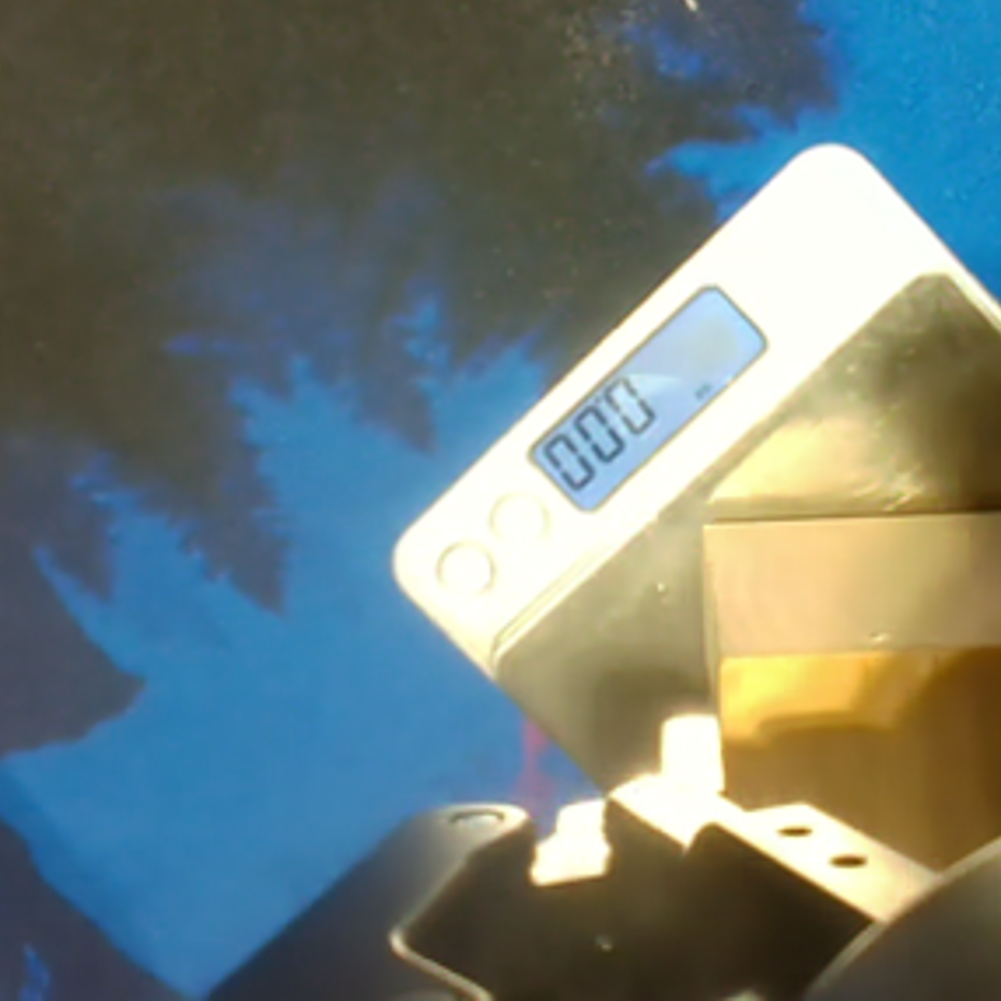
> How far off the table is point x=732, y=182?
around 0 centimeters
